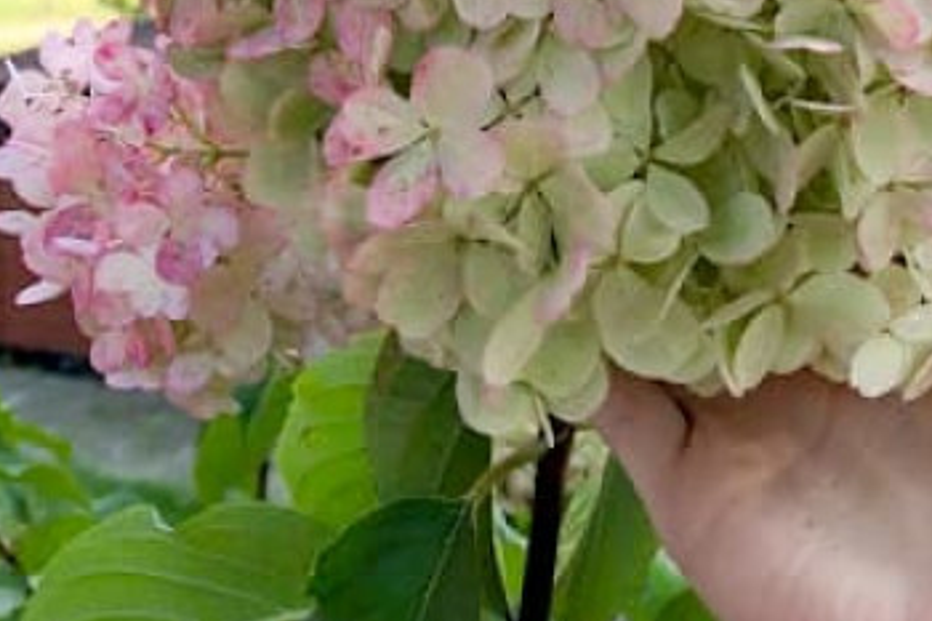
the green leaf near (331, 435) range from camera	36 inches.
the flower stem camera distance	34 inches.
